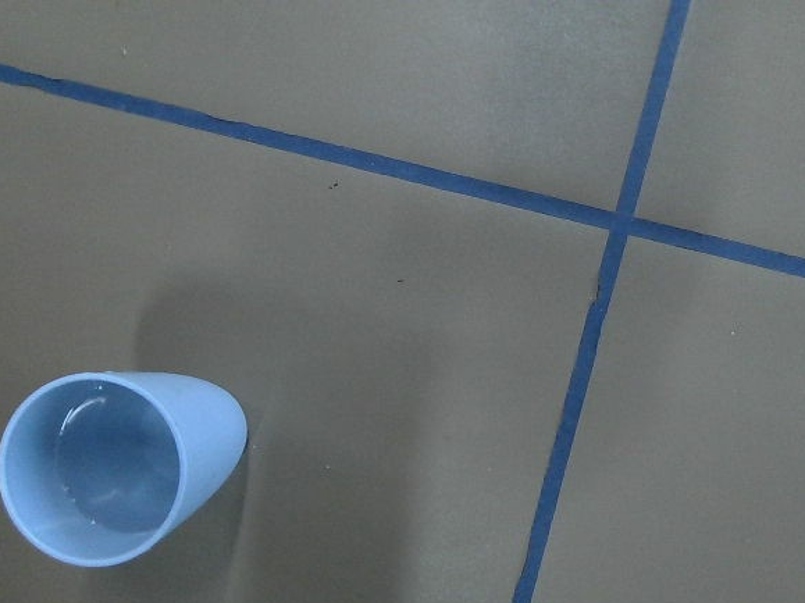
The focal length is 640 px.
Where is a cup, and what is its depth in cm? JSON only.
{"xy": [110, 457], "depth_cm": 32.8}
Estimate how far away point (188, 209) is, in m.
0.363
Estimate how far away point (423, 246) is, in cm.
35.7
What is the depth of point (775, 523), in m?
0.348
